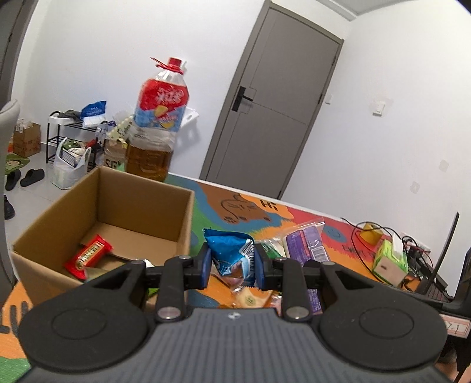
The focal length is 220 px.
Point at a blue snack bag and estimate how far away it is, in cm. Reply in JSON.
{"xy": [232, 255], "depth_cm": 13.5}
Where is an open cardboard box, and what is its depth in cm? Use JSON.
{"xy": [147, 188], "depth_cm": 29.5}
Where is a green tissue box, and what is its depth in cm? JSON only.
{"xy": [390, 262], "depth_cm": 42.8}
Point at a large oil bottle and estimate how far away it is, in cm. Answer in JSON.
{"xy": [157, 124], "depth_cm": 42.0}
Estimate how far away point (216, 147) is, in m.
1.945
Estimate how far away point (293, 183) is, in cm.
208.2
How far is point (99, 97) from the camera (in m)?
1.575
